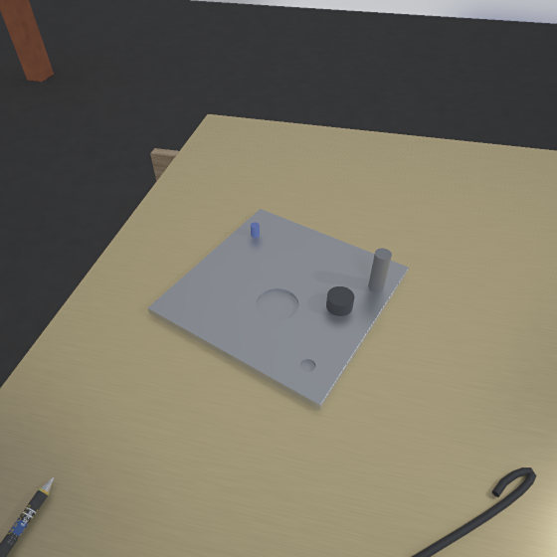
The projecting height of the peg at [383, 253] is 4 cm.
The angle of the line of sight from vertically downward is 45 degrees.
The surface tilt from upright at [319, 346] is 90 degrees.
